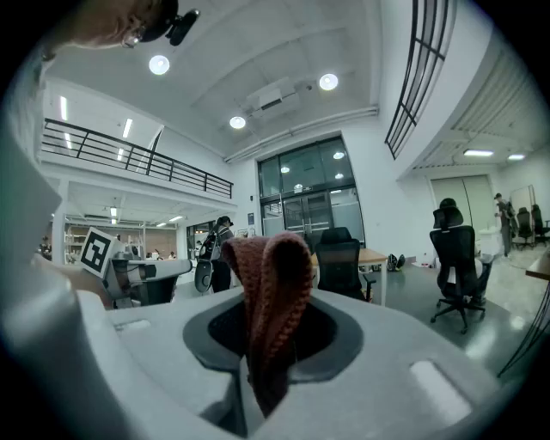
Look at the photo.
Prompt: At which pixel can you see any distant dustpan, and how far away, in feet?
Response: I can't tell, because I don't see any distant dustpan.

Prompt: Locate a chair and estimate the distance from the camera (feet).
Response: (x=340, y=261), 4.4 ft

